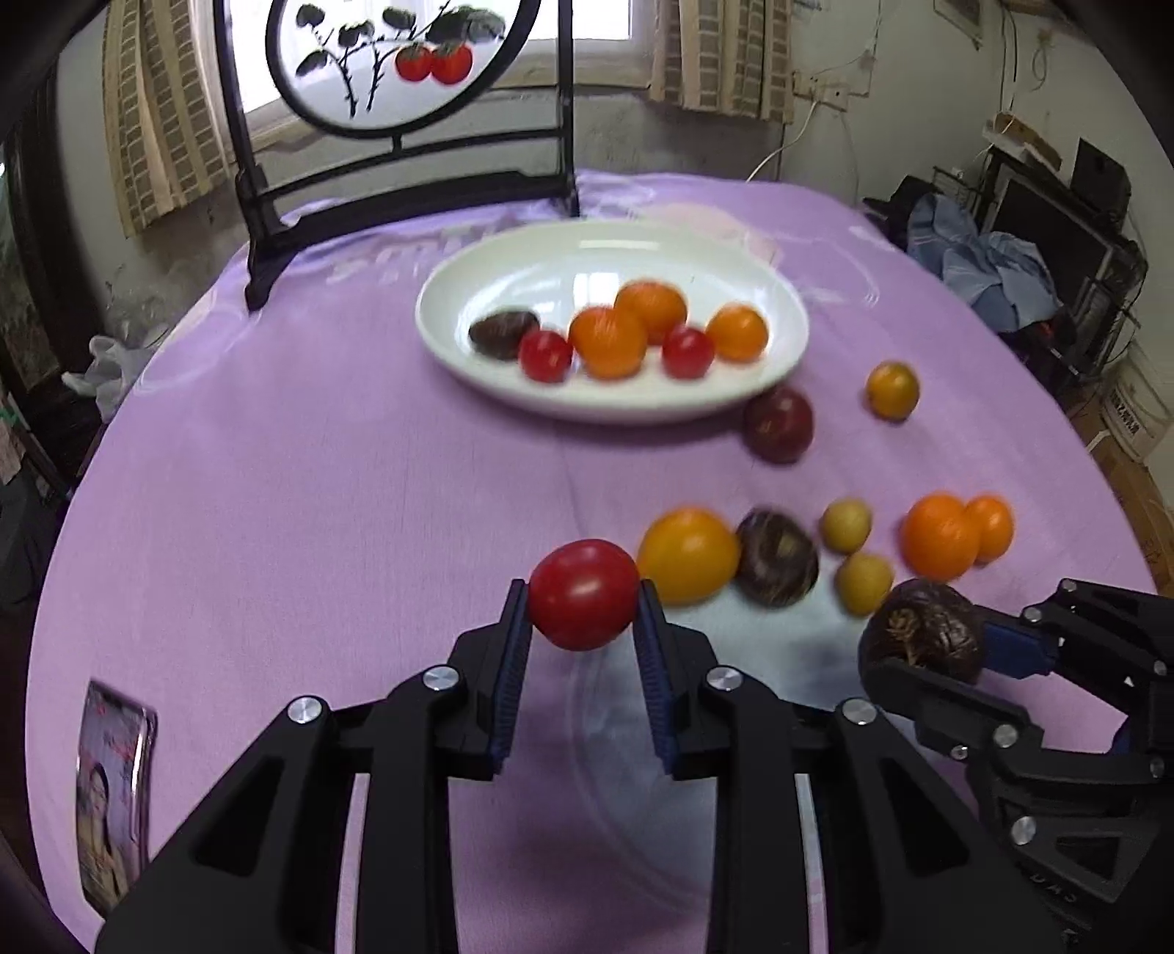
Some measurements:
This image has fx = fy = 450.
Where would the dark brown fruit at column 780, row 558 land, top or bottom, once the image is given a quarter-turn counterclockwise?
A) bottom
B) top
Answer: B)
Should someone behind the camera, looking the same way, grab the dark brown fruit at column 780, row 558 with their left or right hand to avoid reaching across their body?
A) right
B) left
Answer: A)
